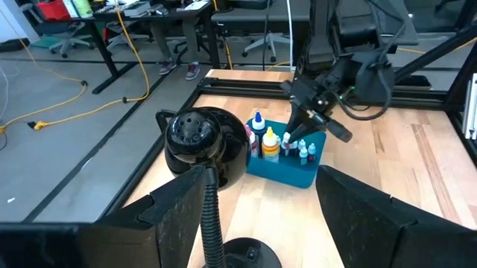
From fingertips to the teal box at [287, 172], what's the distance? Tell me briefly. -> 39.7cm.
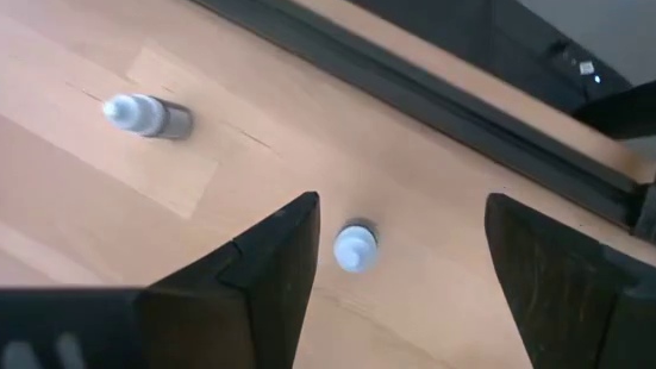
From fingertips to the black frame rail at [638, 206], what's the distance? Tell me briefly. -> 13.0cm.
